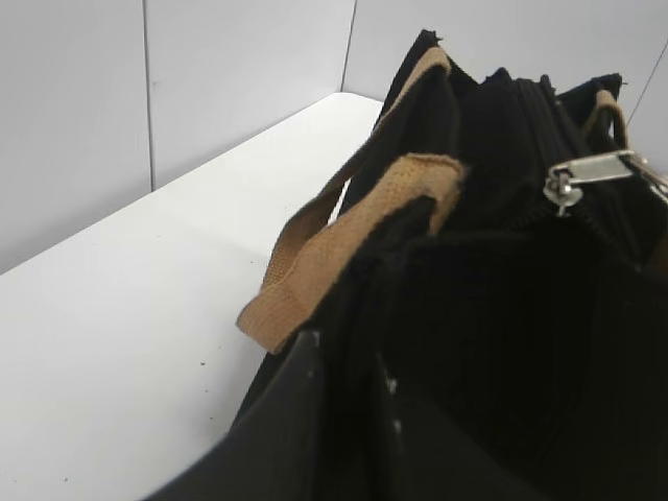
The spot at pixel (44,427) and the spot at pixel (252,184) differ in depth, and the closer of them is the spot at pixel (44,427).
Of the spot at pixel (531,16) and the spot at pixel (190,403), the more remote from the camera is the spot at pixel (531,16).
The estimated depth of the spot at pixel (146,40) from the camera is 20.4 inches.
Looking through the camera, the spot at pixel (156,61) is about 21.3 inches away.
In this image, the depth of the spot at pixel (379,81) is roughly 38.6 inches.
